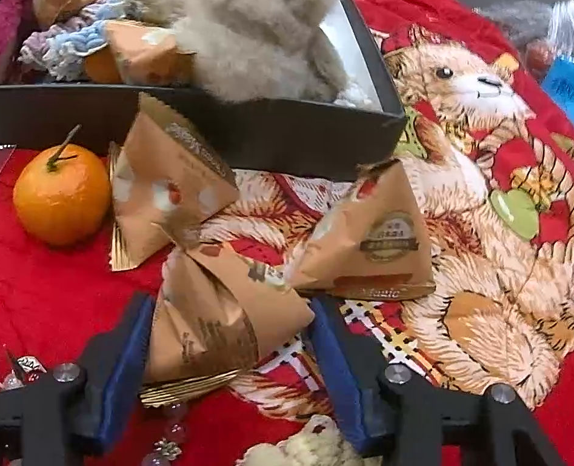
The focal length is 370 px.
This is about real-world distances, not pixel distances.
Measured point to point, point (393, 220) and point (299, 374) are 2.2 inches apart.
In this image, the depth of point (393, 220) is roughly 4.4 inches.
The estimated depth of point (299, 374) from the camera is 4.4 inches.
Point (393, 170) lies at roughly 4.2 inches from the camera.
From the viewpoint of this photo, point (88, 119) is 5.3 inches away.
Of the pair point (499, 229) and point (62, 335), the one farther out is point (499, 229).
